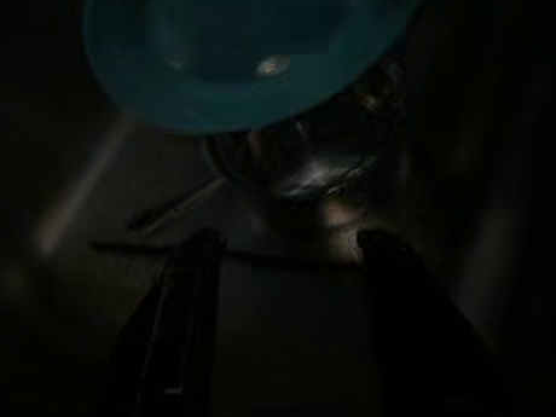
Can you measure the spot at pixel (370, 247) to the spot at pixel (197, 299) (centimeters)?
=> 4
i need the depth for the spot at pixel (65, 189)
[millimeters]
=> 400
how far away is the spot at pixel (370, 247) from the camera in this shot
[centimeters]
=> 10
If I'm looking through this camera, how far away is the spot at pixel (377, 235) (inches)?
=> 4
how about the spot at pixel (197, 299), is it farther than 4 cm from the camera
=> Yes
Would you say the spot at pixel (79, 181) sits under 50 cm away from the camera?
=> Yes
